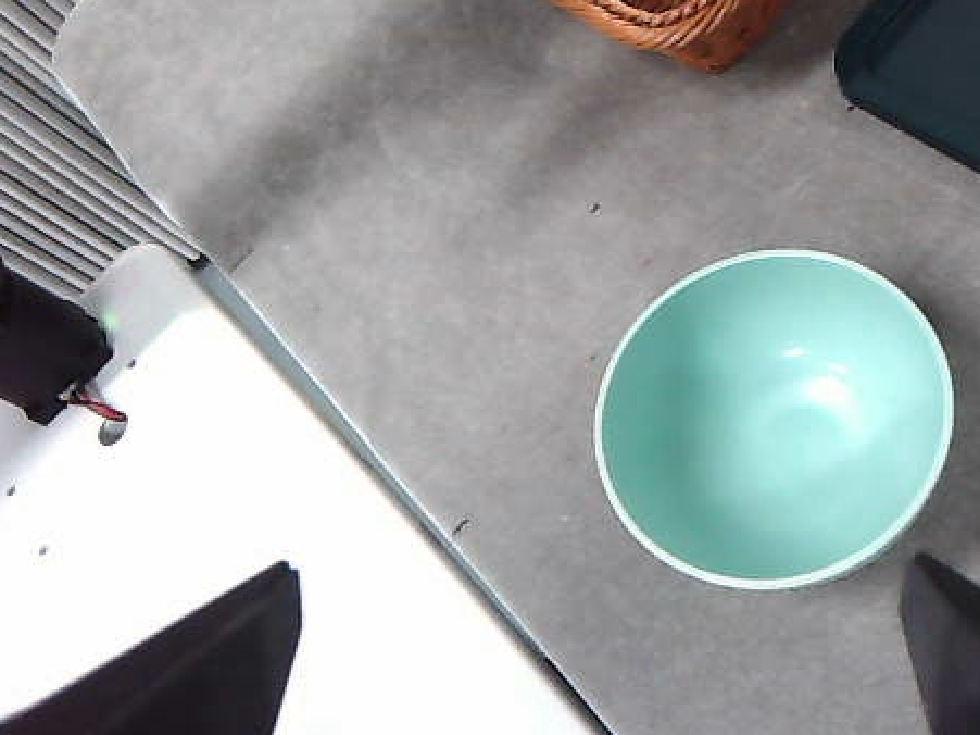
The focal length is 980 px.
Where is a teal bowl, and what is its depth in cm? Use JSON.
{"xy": [774, 409], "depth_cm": 37.4}
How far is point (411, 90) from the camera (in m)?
0.536
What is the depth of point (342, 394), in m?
0.469
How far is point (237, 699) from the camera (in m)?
0.104
